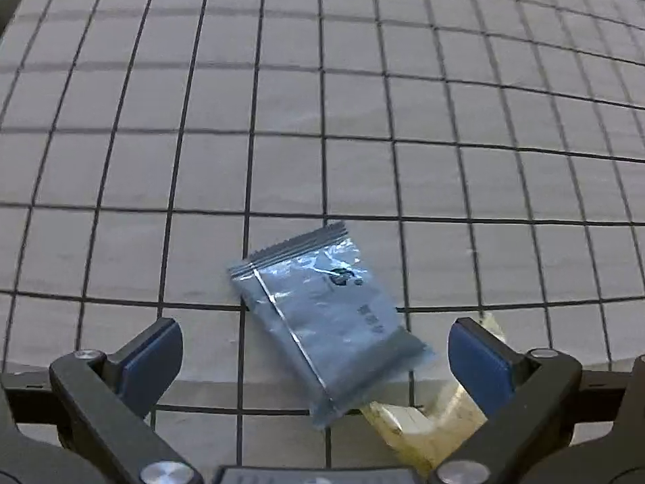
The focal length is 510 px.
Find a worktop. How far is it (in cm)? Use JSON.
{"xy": [322, 59], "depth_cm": 30.1}
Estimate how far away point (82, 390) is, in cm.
7.9
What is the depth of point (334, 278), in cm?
22.8
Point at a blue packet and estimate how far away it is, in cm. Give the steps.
Pixel: (329, 320)
Edges: (275, 349), (377, 280)
Size in pixels = √((377 - 275)² + (349 - 280)²) = 123 px
True size ≈ 5.4 cm
Distance = focal length × true size / size in pixels = 510 × 5.4 / 123 = 22.4 cm
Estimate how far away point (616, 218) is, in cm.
27.5
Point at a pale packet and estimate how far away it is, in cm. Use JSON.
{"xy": [423, 424], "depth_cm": 18.1}
